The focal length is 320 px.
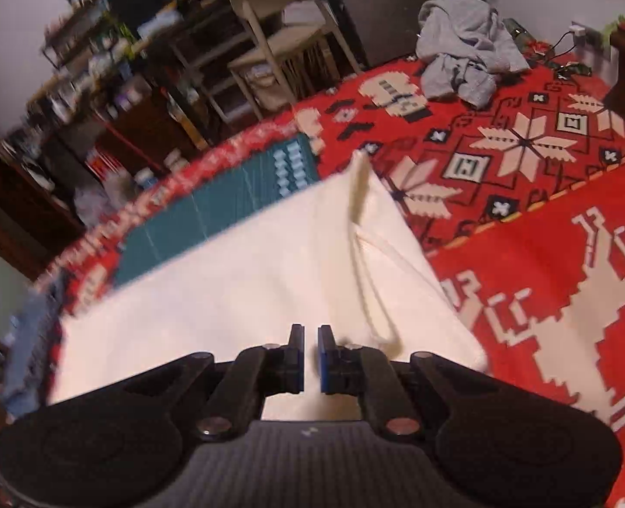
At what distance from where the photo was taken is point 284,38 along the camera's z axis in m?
1.039

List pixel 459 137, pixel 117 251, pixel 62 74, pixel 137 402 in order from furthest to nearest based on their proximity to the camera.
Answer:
pixel 62 74, pixel 117 251, pixel 459 137, pixel 137 402

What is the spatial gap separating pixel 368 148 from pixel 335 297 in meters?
0.171

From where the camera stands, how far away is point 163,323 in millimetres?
253

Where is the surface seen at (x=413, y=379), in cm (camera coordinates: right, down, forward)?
(2.8, 3.5, 8.1)

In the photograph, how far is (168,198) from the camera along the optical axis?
0.437 meters

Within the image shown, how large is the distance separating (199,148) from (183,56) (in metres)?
0.596

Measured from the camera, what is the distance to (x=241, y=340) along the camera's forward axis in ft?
0.685

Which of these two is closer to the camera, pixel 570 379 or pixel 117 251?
pixel 570 379

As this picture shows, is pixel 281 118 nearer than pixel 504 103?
No

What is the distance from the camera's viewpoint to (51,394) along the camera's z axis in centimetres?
30.2

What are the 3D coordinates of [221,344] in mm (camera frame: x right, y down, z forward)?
(-64, 64, 215)

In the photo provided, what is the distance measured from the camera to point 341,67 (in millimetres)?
1550

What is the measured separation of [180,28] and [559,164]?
5.719ft

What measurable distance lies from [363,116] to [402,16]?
143.8 centimetres

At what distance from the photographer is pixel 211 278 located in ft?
0.846

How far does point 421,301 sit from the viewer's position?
0.178 meters

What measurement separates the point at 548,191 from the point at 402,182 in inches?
4.76

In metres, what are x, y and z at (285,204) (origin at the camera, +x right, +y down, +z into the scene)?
(-0.023, -0.042, 0.273)

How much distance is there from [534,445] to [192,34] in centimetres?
207.2

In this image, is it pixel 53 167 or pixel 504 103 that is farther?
pixel 53 167

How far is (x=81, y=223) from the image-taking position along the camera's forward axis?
6.124 ft

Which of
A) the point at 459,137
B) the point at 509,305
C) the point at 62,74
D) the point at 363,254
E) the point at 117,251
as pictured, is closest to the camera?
the point at 509,305
